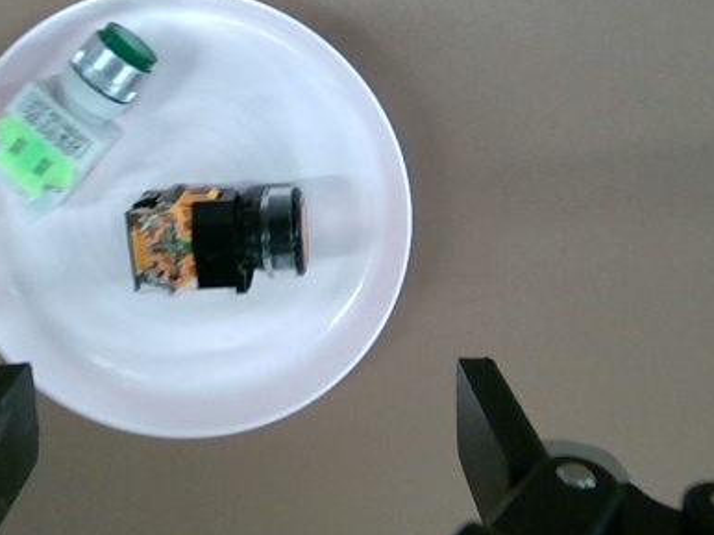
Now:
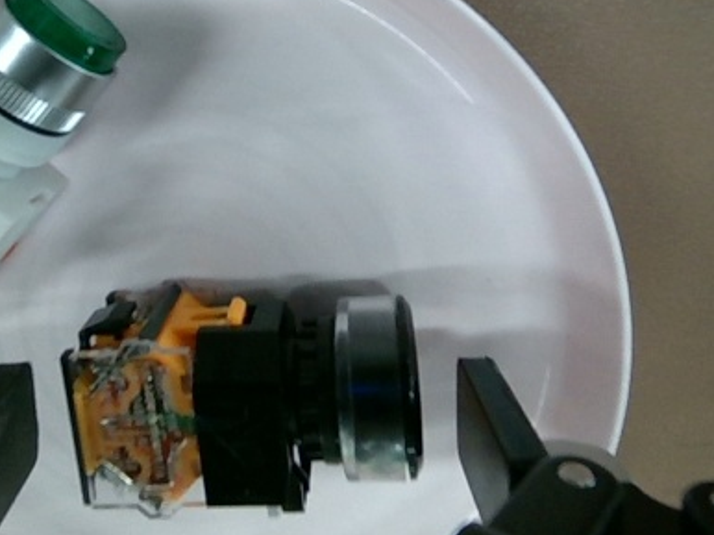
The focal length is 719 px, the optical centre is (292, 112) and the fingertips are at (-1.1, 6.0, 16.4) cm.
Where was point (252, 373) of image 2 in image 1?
[219, 219]
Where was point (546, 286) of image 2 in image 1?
[372, 186]
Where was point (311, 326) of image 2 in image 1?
[250, 202]
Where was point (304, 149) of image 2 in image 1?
[250, 113]
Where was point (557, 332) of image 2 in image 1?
[378, 211]
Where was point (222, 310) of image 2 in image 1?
[205, 194]
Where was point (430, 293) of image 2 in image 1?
[314, 188]
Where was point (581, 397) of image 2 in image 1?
[390, 245]
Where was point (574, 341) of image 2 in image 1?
[386, 215]
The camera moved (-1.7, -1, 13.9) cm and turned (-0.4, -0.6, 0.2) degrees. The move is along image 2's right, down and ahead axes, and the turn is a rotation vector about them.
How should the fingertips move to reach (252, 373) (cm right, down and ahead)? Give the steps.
Match in image 1: (219, 219)
Lens distortion: small
With the camera's turn undone = (219, 219) rotated by (0.4, 0.6, -0.2) degrees = (227, 214)
Shift in y = 214 - 373 = -159 px
Pixels from centre = 214 - 112 = 102 px
Depth = (focal length · move down - pixels from centre · move ahead) / shift = (719 · (-1) - 102 · 13.9) / (-159) = (-719 - 1417.8) / (-159) = -2136.8 / (-159) = 13.4 cm
Right of the camera = (x - centre x) · depth / focal length = (252 - 292) · 13.4 / 719 = -0.7 cm
Down from the camera = (y - centre y) · depth / focal length = (373 - 112) · 13.4 / 719 = 4.9 cm
Offset = (right, down, depth) - fingertips = (-0.7, 4.9, 13.4) - (-1.1, 6.0, 16.4) = (0.4, -1.1, -3.0) cm
Between the fingers? maybe
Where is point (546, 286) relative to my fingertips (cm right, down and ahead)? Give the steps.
Match in image 1: (372, 186)
Lens distortion: small
With the camera's turn undone = (372, 186) rotated by (0.4, 0.6, -0.2) degrees = (380, 181)
Shift in x = 380 - 546 = -166 px
Pixels from centre = 380 - 292 = 88 px
Depth = (focal length · move right - pixels from centre · move ahead) / shift = (719 · (-1.7) - 88 · 13.9) / (-166) = (-1222.3 - 1223.2) / (-166) = -2445.5 / (-166) = 14.7 cm
Right of the camera = (x - centre x) · depth / focal length = (546 - 292) · 14.7 / 719 = 5.2 cm
Down from the camera = (y - centre y) · depth / focal length = (286 - 112) · 14.7 / 719 = 3.6 cm
Offset = (right, down, depth) - fingertips = (5.2, 3.6, 14.7) - (-1.1, 6.0, 16.4) = (6.3, -2.4, -1.7) cm
Between the fingers? no
